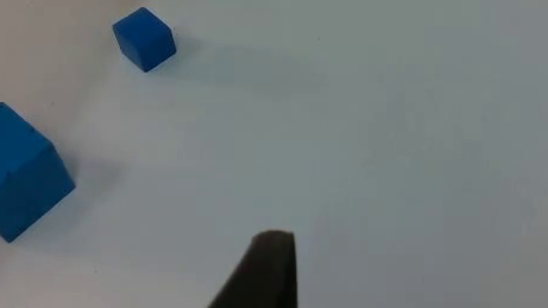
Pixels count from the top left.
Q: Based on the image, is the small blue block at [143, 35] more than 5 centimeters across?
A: nope
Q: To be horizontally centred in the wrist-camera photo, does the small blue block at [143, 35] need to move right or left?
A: right
